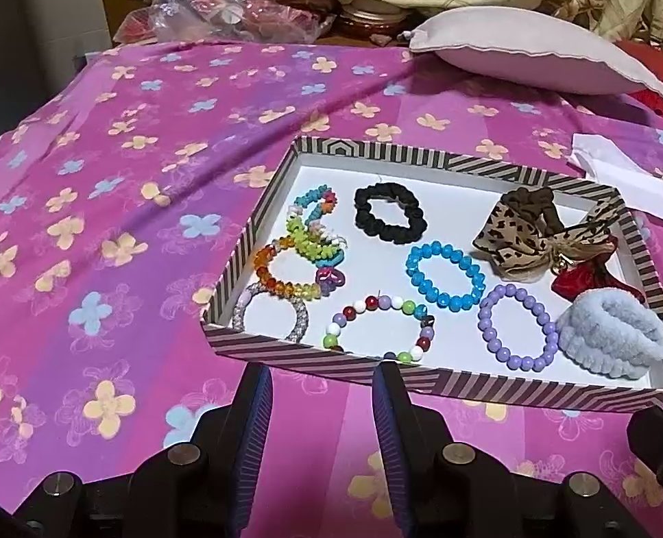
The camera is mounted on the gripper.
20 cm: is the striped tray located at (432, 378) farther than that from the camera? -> Yes
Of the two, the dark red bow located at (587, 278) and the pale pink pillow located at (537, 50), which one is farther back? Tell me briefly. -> The pale pink pillow lies farther out.
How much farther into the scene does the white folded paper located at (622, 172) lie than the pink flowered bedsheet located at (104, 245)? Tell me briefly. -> Depth difference is 5.8 cm.
